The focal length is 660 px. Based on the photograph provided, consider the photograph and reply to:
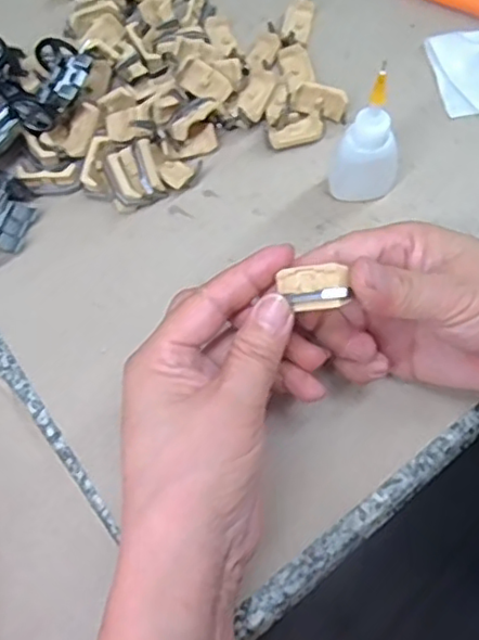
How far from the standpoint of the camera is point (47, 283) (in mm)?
355

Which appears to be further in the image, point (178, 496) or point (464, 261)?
point (464, 261)

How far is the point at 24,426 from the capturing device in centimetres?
33.4

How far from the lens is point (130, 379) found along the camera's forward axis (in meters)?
0.265

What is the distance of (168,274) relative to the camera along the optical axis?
35.4 cm

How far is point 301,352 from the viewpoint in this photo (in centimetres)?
28.7

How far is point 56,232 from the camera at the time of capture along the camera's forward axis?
36.2cm

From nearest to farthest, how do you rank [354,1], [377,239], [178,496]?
[178,496], [377,239], [354,1]

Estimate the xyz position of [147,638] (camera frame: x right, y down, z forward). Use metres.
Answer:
(-0.031, 0.106, 0.239)

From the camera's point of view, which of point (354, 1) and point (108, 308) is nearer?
point (108, 308)

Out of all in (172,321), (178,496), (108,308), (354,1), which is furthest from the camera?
(354,1)

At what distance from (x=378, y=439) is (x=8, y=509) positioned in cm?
17.9

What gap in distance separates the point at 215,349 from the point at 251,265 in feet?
0.155

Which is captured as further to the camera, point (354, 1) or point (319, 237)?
point (354, 1)

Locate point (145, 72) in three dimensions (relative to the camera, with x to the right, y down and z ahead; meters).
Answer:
(-0.055, -0.145, 0.370)

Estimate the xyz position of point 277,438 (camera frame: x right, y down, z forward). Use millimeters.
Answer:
(18, 56, 328)

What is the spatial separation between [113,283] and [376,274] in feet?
0.510

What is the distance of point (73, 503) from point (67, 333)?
0.273 feet

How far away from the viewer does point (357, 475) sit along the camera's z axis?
1.066ft

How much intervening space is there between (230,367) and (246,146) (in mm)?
164

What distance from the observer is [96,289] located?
1.160ft

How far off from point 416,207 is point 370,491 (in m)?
0.149

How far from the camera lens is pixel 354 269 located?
256 millimetres
